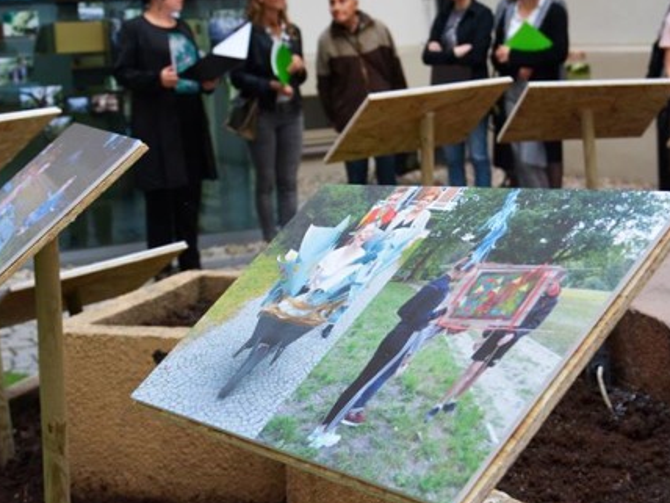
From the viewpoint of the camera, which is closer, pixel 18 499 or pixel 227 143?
pixel 18 499

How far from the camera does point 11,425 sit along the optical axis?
443 centimetres

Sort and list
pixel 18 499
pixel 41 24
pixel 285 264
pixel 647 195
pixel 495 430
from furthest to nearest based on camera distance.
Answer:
1. pixel 41 24
2. pixel 18 499
3. pixel 285 264
4. pixel 647 195
5. pixel 495 430

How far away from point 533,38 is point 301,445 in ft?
21.3

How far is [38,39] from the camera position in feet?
28.6

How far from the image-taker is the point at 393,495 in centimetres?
176

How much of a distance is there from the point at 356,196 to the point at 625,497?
1.11 m

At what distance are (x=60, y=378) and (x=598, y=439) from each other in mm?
1425

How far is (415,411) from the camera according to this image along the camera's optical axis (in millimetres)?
1866

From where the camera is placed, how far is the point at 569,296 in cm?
193

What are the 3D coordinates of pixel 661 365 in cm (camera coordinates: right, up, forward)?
(90, -32, 378)

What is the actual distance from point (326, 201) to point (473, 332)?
774mm

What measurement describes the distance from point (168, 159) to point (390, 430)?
580 centimetres

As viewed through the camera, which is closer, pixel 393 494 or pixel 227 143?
pixel 393 494

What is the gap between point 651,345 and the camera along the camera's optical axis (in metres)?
3.81

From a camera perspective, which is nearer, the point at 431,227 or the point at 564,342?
the point at 564,342

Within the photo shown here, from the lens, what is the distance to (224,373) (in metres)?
2.27

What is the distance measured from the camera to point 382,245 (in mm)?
2321

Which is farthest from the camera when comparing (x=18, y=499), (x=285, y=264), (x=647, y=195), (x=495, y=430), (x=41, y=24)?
(x=41, y=24)

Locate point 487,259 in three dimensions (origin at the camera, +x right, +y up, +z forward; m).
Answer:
(0.23, -0.01, 2.10)

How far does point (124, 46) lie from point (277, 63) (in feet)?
3.52

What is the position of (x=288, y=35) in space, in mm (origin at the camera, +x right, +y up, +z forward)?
(-280, 1311, 8305)

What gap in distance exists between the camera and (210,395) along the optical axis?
7.34ft
